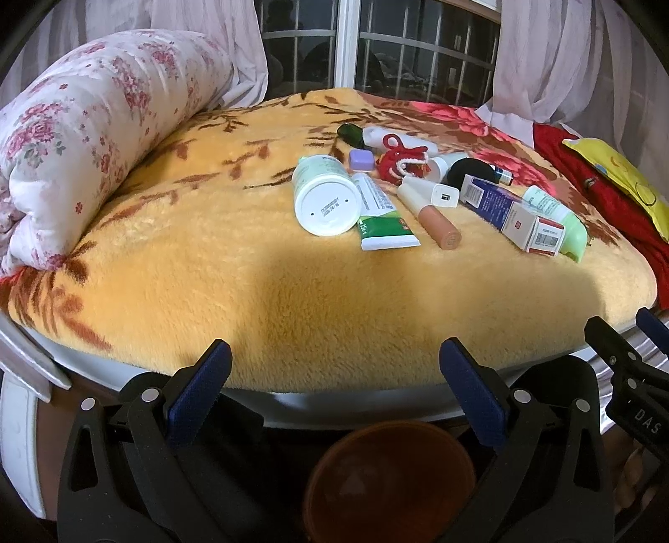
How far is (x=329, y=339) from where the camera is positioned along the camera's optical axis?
0.134 m

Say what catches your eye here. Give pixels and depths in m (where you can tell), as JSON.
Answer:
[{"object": "orange-brown bin", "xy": [389, 481]}, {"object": "red knitted toy", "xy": [402, 163], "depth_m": 0.259}, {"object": "white bottle", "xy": [324, 196], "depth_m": 0.165}, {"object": "orange floral blanket", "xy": [209, 259], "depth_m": 0.153}, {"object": "rolled floral quilt", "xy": [83, 138]}, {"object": "peach tube", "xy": [435, 217], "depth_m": 0.177}]

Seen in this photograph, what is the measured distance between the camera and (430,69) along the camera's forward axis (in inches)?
23.59

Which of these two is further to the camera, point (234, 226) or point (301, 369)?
point (234, 226)

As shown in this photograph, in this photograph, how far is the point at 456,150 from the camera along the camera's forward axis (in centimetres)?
39.2

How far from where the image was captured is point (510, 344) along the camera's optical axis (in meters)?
0.137

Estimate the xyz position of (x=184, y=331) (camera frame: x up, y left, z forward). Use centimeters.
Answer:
(-3.5, 8.7, 13.0)

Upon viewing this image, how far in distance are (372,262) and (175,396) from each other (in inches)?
5.18

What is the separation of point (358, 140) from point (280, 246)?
0.810 ft

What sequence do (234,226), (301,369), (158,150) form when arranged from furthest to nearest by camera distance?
(158,150), (234,226), (301,369)

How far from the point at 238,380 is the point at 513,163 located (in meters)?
0.575

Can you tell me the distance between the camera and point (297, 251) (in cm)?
16.6

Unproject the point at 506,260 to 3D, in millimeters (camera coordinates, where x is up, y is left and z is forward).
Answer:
(8, -129, 163)

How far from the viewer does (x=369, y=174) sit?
11.87 inches

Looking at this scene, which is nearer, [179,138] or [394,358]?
[394,358]

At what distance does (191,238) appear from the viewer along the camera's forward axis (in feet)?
0.538

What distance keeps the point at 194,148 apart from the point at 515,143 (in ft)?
2.418

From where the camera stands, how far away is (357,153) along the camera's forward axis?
30.3 cm
